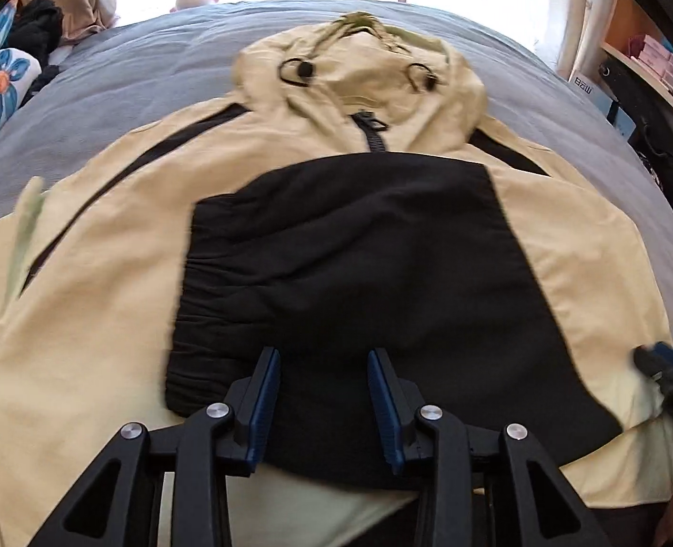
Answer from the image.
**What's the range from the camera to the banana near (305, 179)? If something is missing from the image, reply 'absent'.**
absent

**Find the jacket and give the pixel. If something is missing from the image, reply 'absent'.**
(96, 265)

**Quick one: depth of the point at (334, 284)?**
128 mm.

**Seen from the camera, which is farther off, the point at (496, 92) or the point at (478, 114)?**
The point at (496, 92).

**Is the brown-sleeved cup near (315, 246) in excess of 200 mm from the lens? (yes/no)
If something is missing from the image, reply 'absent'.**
absent

